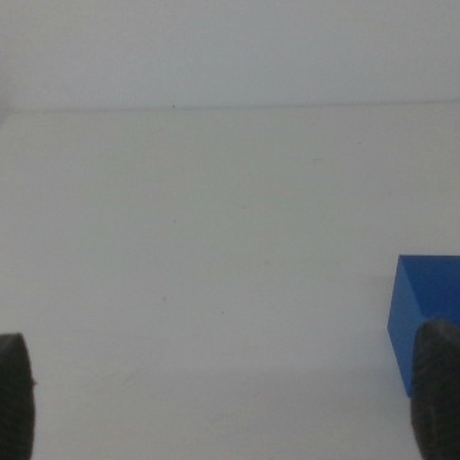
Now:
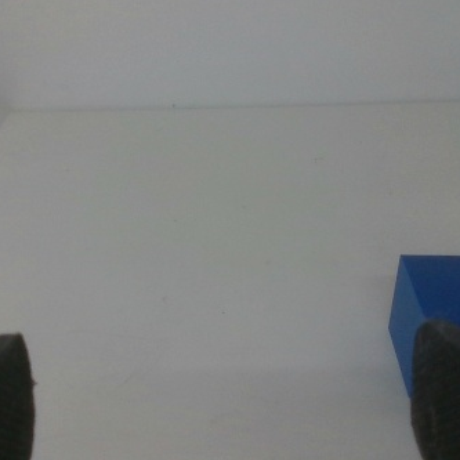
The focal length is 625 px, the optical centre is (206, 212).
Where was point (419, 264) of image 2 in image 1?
[418, 264]
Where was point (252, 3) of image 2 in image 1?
[251, 4]
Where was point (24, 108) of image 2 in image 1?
[24, 109]
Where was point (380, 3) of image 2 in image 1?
[379, 4]
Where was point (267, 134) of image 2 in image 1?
[266, 135]
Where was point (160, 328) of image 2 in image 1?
[160, 328]
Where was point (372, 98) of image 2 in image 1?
[371, 99]
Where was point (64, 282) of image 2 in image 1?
[64, 282]
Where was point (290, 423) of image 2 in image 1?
[289, 422]
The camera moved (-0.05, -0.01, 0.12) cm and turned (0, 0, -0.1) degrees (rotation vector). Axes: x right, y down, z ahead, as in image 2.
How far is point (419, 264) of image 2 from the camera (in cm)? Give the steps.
Match in image 1: (418, 264)
Lens distortion: small
Corrected for the turn = (418, 264) rotated by (0, 0, 0.1) degrees = (418, 264)
Parallax in x = 418 - 419 = -1 px, too small to triangulate
Depth by eye: about 31.7 cm
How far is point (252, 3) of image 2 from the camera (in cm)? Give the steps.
Match in image 1: (251, 4)
Lens distortion: small
Corrected for the turn = (251, 4) rotated by (0, 0, 0.1) degrees = (251, 4)
Parallax in x = 251 - 252 = -1 px, too small to triangulate
Depth by eye: about 57.3 cm
